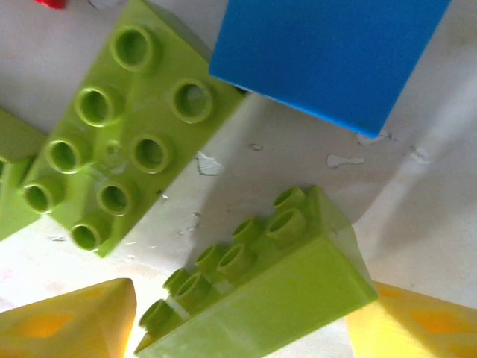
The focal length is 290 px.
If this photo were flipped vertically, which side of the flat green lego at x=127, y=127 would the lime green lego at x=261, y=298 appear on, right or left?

right

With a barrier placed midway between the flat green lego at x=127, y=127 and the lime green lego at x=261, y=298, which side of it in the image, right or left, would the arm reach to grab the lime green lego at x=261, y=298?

right

